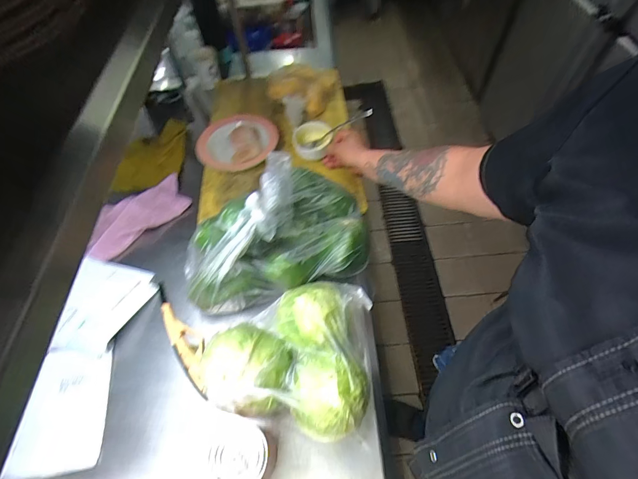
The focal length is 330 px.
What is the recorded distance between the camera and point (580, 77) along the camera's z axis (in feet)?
4.457

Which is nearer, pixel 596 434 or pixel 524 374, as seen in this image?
pixel 596 434

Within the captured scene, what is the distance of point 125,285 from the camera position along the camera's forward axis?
699 mm

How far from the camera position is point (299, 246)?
2.032ft

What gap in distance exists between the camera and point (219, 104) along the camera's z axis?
1.087 metres

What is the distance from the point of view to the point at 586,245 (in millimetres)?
219

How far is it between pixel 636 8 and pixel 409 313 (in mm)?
1433

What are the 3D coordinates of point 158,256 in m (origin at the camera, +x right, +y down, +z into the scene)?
(-0.371, 0.040, 0.767)

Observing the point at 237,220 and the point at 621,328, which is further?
the point at 237,220

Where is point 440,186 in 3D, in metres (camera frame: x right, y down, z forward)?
(0.207, -0.091, 0.565)

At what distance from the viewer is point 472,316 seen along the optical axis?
157.4 cm

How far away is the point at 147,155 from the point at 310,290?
0.605m

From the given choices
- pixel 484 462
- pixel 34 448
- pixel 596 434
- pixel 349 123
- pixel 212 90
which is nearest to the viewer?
pixel 596 434

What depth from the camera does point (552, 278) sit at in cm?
23.9

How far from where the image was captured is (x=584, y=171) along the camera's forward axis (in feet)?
0.799

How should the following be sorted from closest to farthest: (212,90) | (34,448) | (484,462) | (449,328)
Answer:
(484,462)
(34,448)
(212,90)
(449,328)

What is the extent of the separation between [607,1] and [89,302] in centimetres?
193.7

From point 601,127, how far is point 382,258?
1572 mm

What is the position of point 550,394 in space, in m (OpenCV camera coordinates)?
(0.154, 0.103, 0.220)

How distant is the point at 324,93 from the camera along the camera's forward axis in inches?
39.37

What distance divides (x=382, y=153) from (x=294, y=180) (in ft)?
0.661

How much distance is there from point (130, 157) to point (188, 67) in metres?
0.453

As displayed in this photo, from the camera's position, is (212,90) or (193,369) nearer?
(193,369)
